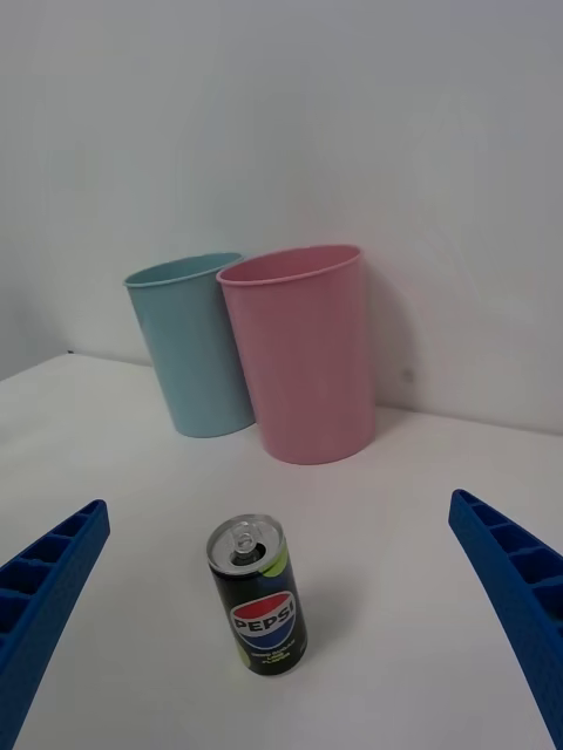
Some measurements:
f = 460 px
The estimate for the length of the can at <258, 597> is 0.112m.
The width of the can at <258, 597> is 0.050m.
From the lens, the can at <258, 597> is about 0.287m away.
